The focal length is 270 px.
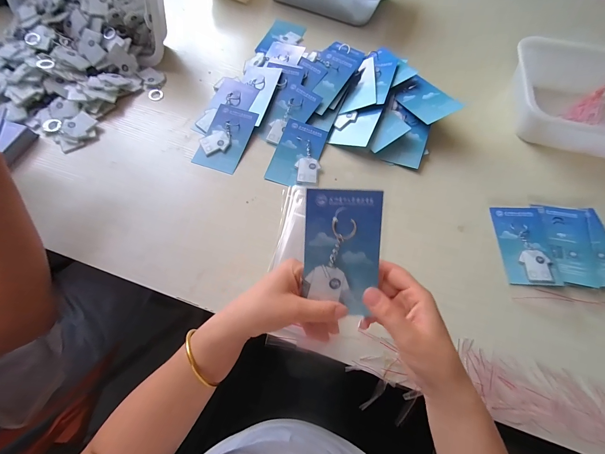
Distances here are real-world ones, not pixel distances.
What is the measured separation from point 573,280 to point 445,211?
20.4cm

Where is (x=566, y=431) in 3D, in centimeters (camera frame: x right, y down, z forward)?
(31.3, 24.2, 32.2)

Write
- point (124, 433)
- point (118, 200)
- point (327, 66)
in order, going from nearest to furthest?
point (124, 433) < point (118, 200) < point (327, 66)

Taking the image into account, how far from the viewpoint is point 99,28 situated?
56.4cm

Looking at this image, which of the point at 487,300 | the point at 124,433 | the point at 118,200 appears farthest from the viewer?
the point at 118,200

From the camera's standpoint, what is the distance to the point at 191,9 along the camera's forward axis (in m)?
0.709

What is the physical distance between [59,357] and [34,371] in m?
0.037

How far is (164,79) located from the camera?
1.897 ft

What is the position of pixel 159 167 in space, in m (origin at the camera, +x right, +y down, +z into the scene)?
(-0.260, -0.108, 0.493)

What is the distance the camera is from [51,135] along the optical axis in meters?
0.499

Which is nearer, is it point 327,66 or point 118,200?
point 118,200

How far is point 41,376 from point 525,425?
77.2 centimetres

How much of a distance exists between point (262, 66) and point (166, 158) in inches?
11.01

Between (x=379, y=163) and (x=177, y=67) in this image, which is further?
(x=177, y=67)

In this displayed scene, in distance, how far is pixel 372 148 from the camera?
0.502 m

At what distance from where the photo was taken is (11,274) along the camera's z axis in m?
0.341

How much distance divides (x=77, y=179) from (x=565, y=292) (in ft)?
2.753

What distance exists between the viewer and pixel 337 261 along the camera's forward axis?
11.17 inches

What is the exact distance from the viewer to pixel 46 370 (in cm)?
50.7

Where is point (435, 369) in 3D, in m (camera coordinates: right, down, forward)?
(0.120, 0.129, 0.245)

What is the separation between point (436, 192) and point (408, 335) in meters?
0.321

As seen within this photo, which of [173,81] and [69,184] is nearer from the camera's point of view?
[69,184]

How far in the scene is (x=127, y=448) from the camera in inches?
10.98
